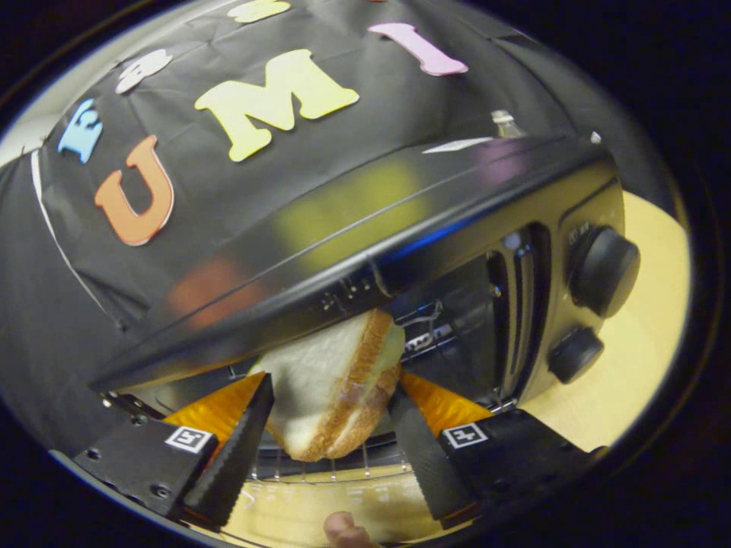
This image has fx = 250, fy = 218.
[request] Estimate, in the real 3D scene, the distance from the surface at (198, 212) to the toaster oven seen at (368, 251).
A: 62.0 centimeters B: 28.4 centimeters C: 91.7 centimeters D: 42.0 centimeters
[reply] A
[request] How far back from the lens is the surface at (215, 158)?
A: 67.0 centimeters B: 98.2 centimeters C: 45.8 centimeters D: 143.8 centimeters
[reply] C
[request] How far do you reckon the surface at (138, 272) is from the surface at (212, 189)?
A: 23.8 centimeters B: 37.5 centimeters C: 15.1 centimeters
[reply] B
